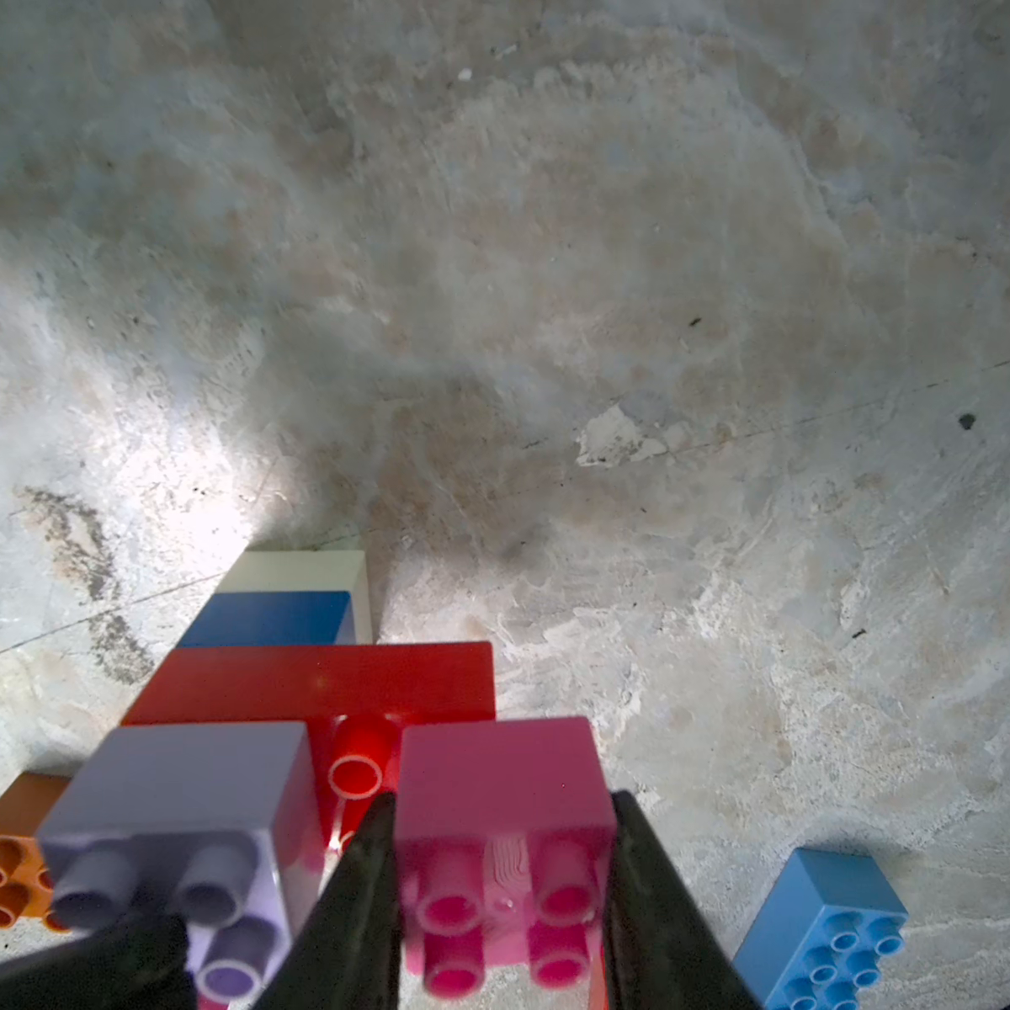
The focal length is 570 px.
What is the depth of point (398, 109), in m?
0.111
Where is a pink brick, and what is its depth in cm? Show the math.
Position in the image: (504, 808)
Edges: (398, 863), (610, 853)
Size in pixels = sqrt((610 - 398)**2 + (863 - 853)**2) = 212 px
Real size ~ 2.9 cm
Depth = focal length * real size / size in pixels = 570 * 2.9 / 212 = 7.8 cm
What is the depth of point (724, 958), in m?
0.063
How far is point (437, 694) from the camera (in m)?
0.103
